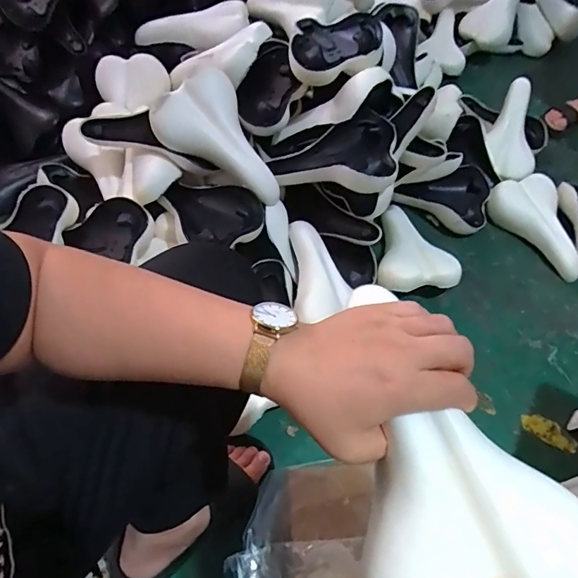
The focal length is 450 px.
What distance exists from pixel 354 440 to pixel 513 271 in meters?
0.806

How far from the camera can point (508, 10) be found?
1.257 m

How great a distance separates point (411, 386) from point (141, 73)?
925mm

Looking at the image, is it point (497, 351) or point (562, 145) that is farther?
point (562, 145)

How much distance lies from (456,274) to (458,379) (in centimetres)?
60.1

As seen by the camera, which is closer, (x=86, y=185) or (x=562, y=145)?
(x=86, y=185)

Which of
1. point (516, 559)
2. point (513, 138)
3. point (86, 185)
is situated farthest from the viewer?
point (513, 138)

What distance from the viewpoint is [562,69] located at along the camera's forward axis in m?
1.339

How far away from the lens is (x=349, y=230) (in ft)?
2.823

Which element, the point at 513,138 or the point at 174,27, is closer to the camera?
the point at 174,27

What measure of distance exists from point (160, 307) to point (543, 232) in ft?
3.078

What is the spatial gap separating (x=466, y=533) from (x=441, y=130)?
0.840m

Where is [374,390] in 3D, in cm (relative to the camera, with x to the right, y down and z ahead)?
(5.3, 6.2, 27.5)

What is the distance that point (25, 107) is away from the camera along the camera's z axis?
967mm

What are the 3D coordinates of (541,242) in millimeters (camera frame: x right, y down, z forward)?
(547, -100, 966)

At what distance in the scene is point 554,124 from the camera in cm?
116.8

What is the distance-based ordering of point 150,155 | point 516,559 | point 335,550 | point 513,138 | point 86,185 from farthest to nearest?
point 513,138, point 86,185, point 150,155, point 335,550, point 516,559

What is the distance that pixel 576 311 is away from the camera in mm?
889

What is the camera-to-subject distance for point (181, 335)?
292mm

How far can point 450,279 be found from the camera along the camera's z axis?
0.852 m

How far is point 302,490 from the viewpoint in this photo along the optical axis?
0.469m

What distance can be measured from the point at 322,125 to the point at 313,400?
648 millimetres

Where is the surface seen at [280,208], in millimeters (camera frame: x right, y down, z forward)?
(-15, -151, 840)
